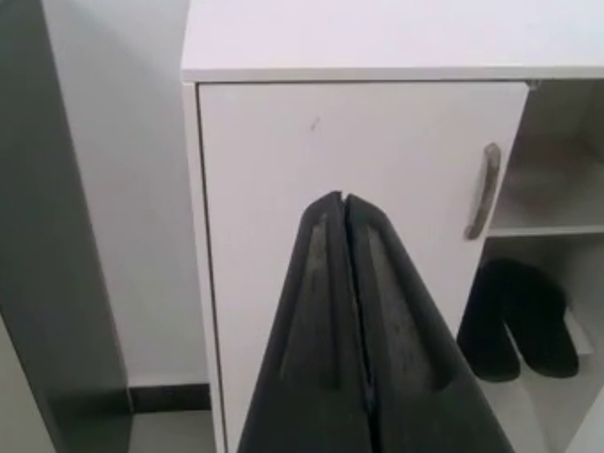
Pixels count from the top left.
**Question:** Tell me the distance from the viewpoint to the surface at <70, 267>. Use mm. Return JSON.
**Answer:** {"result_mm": 722}

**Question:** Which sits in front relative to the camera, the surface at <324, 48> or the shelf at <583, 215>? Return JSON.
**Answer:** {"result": "surface at <324, 48>"}

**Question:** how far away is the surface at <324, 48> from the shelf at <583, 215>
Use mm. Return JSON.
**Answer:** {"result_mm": 366}

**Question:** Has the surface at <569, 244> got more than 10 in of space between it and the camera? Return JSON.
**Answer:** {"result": true}

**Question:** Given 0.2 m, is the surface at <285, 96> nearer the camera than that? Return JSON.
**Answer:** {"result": false}

